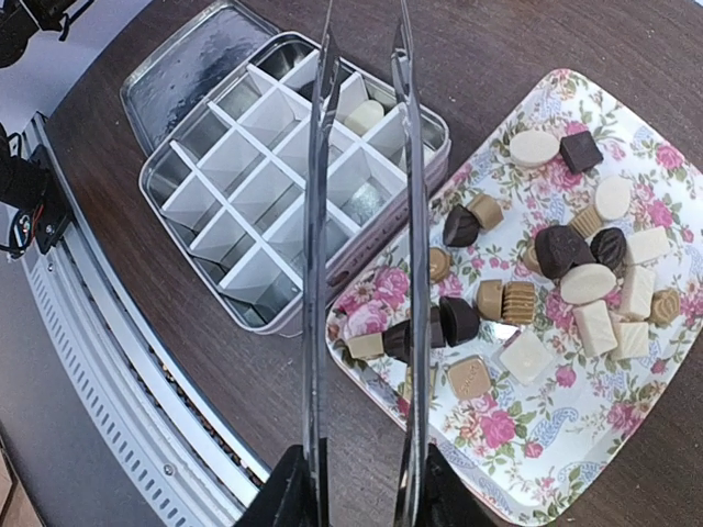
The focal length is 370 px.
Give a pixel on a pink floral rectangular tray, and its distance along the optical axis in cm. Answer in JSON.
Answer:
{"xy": [516, 450], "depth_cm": 21.1}

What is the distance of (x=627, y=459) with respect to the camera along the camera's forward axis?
0.19m

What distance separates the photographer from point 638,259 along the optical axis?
8.09 inches

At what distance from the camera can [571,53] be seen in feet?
0.90

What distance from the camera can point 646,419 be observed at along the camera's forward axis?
0.20 metres

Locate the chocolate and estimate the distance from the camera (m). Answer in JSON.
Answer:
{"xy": [560, 247], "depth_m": 0.205}

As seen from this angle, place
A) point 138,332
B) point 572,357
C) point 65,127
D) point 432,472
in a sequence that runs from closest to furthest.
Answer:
point 432,472, point 572,357, point 138,332, point 65,127

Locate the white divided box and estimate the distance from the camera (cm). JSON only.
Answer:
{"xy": [236, 165], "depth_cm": 28.9}

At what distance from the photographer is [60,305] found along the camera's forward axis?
0.33m

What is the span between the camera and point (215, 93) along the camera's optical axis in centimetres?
27.2

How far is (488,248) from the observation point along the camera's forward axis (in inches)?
9.66

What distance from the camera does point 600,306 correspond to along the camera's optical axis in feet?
0.68

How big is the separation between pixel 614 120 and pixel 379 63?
8.39 inches

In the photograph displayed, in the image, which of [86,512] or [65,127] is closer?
[86,512]

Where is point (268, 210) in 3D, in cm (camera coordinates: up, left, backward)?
(3.9, 7.0, -28.7)

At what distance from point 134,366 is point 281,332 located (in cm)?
16.9

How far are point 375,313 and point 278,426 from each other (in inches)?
4.40

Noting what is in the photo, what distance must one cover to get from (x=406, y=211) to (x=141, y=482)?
330 millimetres

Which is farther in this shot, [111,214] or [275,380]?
[111,214]

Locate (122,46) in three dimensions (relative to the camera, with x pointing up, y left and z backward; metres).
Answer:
(0.322, 0.354, -0.421)

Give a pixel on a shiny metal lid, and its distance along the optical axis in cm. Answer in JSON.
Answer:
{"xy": [187, 71], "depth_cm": 35.7}
